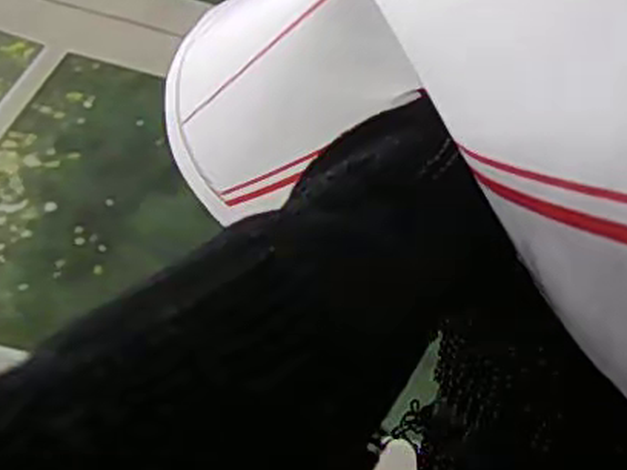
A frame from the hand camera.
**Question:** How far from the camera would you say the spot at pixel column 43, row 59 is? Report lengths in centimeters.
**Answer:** 55.4 cm

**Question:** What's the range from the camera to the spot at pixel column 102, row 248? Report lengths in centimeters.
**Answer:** 49.9 cm

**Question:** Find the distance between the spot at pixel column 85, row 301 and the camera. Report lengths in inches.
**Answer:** 19.1 in

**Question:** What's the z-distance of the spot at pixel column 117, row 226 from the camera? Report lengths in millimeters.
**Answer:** 506 mm

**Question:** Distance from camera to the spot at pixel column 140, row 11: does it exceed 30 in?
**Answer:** no

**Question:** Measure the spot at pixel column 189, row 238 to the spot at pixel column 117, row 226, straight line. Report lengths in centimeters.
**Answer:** 3.8 cm

